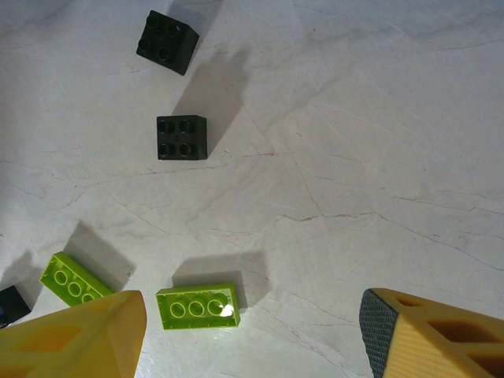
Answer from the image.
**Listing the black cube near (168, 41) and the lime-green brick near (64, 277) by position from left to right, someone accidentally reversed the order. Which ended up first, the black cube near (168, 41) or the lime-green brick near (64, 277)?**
The black cube

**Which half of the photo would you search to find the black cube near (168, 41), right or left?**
Left

